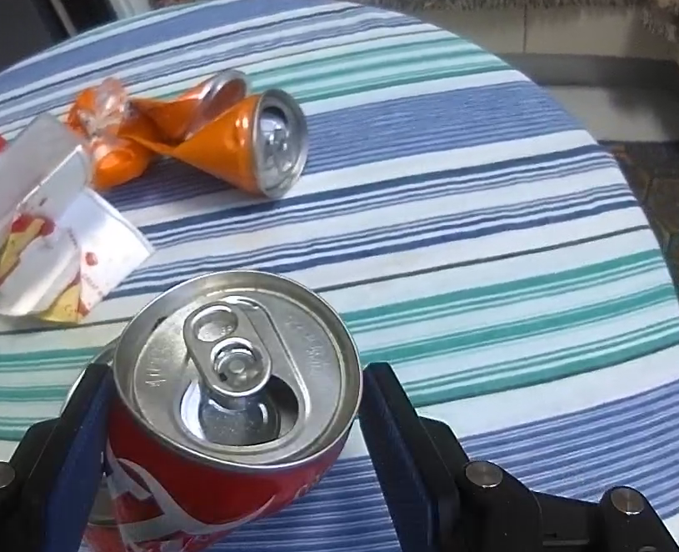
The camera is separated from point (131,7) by 802 millimeters.
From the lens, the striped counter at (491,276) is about 227 millimeters away.
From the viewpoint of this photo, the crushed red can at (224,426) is 98 millimeters away.
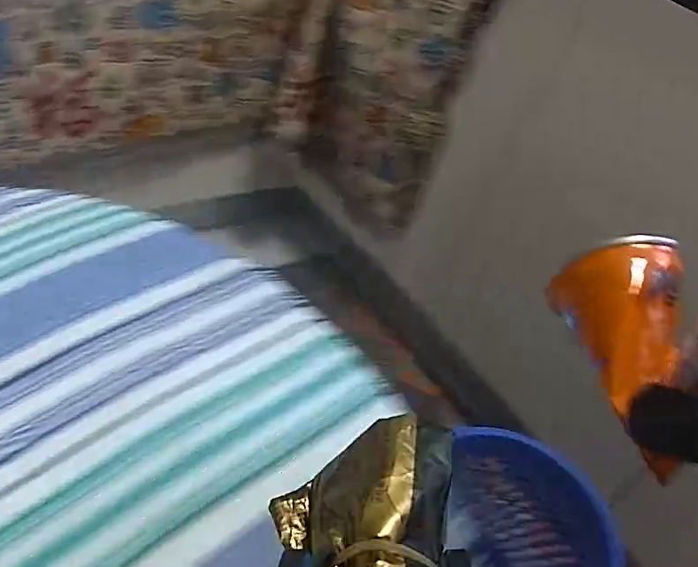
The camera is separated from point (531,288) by 746 millimeters.
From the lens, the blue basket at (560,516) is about 560 millimeters away.
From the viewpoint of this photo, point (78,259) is 317 millimeters away.
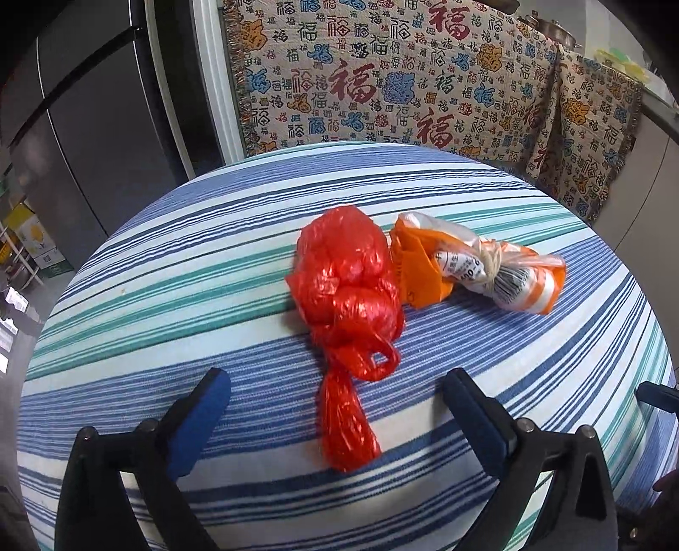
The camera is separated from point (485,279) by 116 millimeters.
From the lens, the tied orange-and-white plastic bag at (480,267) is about 115 millimeters away.
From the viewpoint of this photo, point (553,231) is 190 millimeters away.
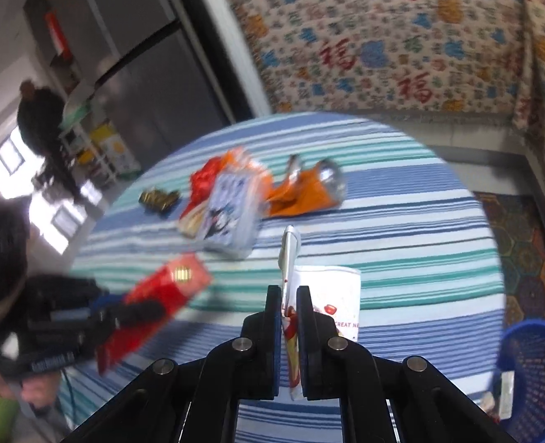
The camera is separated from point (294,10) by 605 millimeters.
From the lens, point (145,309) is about 154 millimeters away.
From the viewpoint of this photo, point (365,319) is 191 millimeters away.
